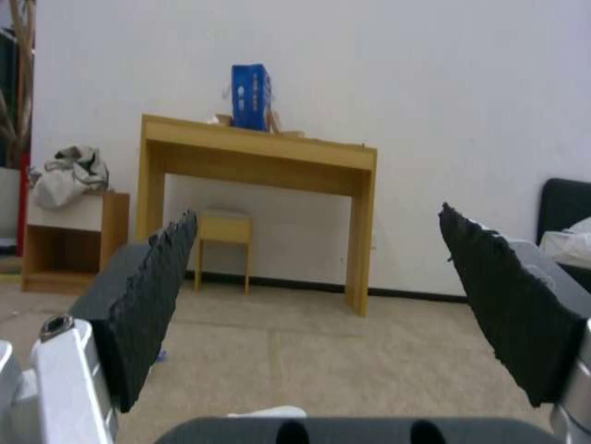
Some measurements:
sensor-to-point [297, 24] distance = 7 feet.
sensor-to-point [50, 104] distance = 7 feet.
sensor-to-point [423, 235] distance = 8 feet.
sensor-to-point [65, 37] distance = 7 feet.
sensor-to-point [61, 23] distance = 7 feet.
